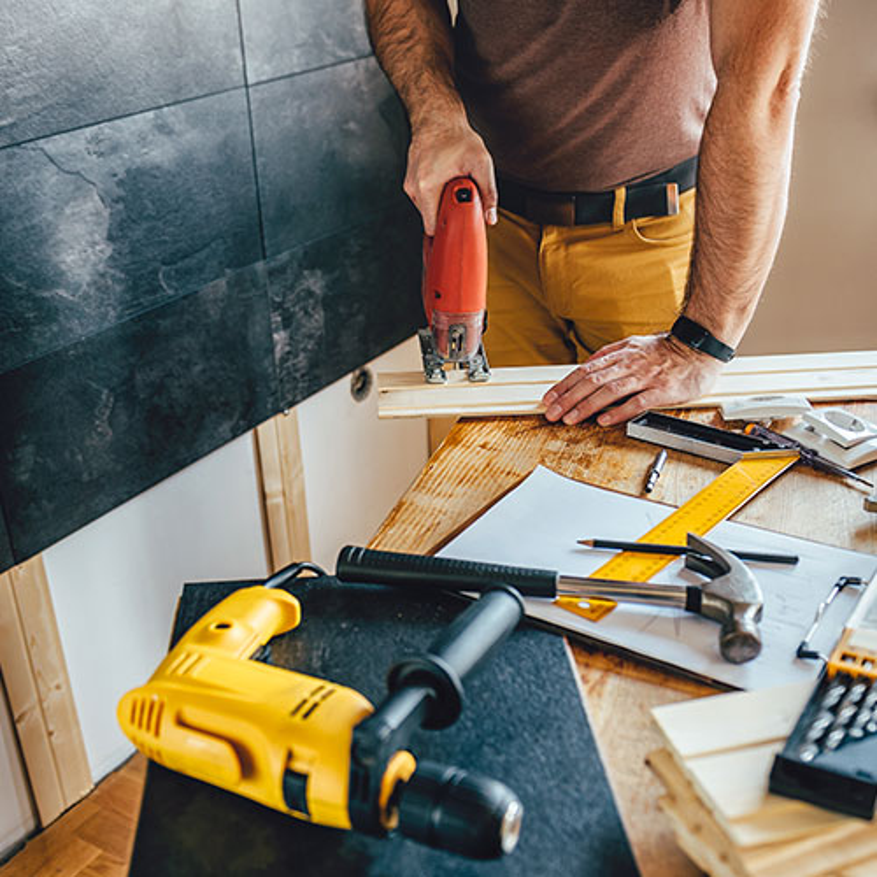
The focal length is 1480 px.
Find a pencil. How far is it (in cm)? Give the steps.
Position in the image: (683, 549)
Edges: (579, 541), (797, 560)
Apparent size = √((797 − 579)² + (560 − 541)²) = 219 px
True size ≈ 18.7 cm
Distance from the camera = focal length × true size ÷ apparent size = 1480 × 18.7 ÷ 219 = 126.4 cm
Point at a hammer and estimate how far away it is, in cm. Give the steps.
Position in the image: (476, 576)
Edges: (339, 562), (760, 604)
Apparent size = √((760 − 339)² + (604 − 562)²) = 423 px
True size ≈ 33.9 cm
Distance from the camera = focal length × true size ÷ apparent size = 1480 × 33.9 ÷ 423 = 118.6 cm
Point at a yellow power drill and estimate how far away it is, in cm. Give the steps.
Position in the image: (325, 725)
Edges: (128, 693), (518, 798)
Apparent size = √((518 − 128)² + (798 − 693)²) = 404 px
True size ≈ 27.4 cm
Distance from the camera = focal length × true size ÷ apparent size = 1480 × 27.4 ÷ 404 = 100.4 cm
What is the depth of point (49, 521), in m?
1.784
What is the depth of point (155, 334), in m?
1.874
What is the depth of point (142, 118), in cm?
177.2
